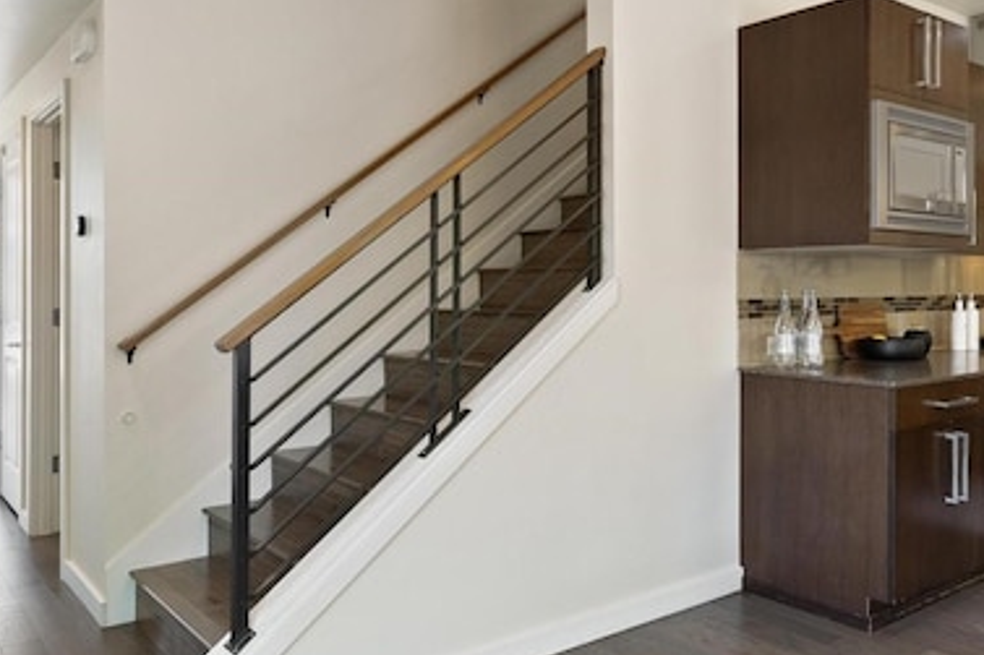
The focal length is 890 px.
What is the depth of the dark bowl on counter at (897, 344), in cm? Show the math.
Edge pixels: (852, 347), (932, 343)
True size ~ 33.8 cm
Size in the image = sqrt((932 - 852)**2 + (347 - 343)**2) = 80 px
Depth = focal length * true size / size in the image = 890 * 33.8 / 80 = 376.0 cm
